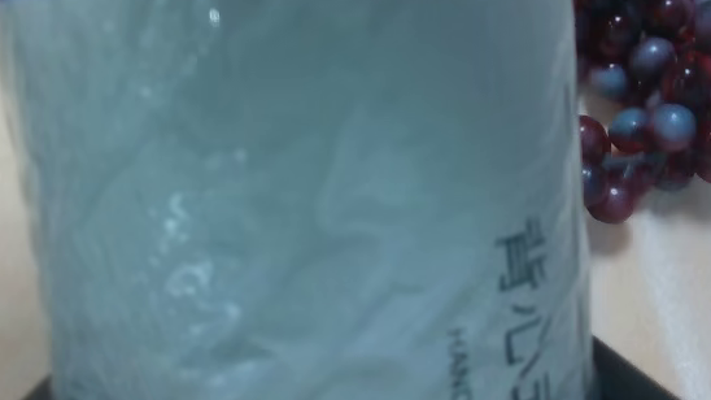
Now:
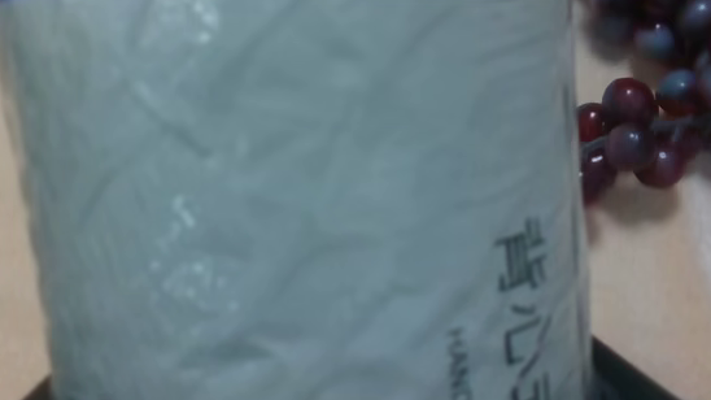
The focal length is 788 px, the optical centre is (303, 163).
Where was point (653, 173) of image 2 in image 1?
[604, 209]
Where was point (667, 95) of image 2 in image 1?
[619, 133]
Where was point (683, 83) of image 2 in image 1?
[634, 122]
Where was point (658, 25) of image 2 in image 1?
[612, 64]
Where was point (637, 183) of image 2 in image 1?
[590, 218]
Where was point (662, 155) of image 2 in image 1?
[613, 191]
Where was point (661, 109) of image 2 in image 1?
[613, 146]
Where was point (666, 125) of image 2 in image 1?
[618, 162]
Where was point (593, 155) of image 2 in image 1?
hidden
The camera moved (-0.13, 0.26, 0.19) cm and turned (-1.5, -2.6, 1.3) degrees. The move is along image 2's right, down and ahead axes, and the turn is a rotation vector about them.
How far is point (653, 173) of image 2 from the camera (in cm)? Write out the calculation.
Match in image 1: (604, 209)
Lens distortion: small
Corrected for the turn = (604, 209) rotated by (1.5, 2.6, -1.3) degrees = (646, 182)
Parallax in y = 182 - 173 = 9 px, too small to triangulate
Estimated depth ~ 29.0 cm
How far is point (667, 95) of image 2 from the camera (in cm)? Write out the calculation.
Match in image 1: (619, 133)
Lens distortion: small
Corrected for the turn = (619, 133) rotated by (1.5, 2.6, -1.3) degrees = (661, 104)
Parallax in y = 104 - 95 = 9 px, too small to triangulate
Estimated depth ~ 29.4 cm
